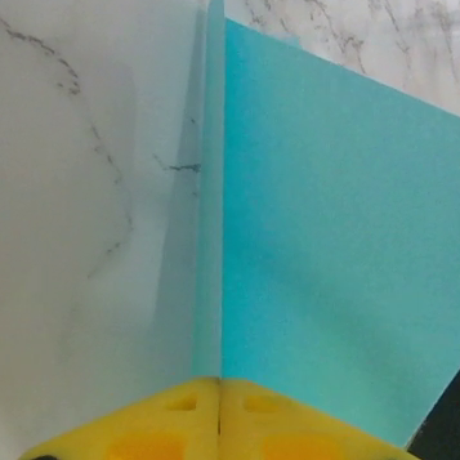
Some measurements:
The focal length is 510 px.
> What's the camera depth reading for the teal paper sheet located at x=384, y=222?
11.0 centimetres
> In the gripper frame, how far must I translate up or down so I'm aligned with the teal paper sheet located at x=384, y=222?
2.4 centimetres up
> Camera view: the teal paper sheet located at x=384, y=222 left or right of the gripper?
Right
